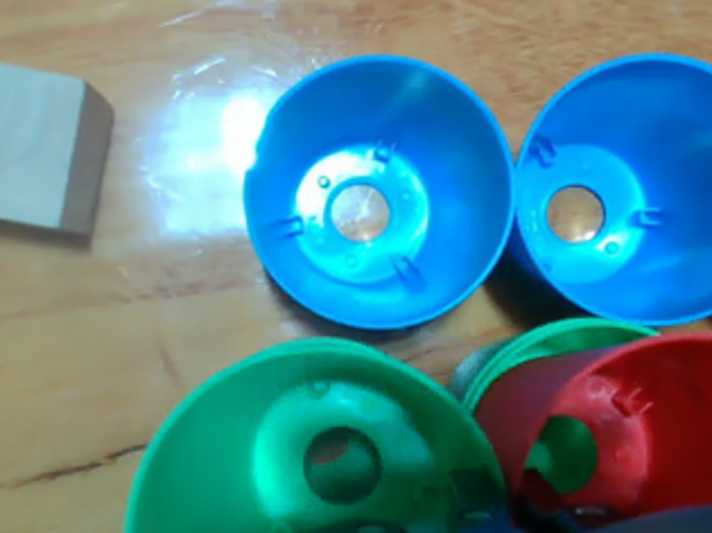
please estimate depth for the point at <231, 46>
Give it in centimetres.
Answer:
37.4 cm
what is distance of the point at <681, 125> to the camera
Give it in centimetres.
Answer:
32.5 cm
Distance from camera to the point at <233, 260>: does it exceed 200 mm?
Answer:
yes
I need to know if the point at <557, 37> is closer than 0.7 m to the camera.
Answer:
yes
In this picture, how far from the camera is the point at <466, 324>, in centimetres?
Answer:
37.7 cm
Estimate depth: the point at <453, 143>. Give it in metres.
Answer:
0.327 m
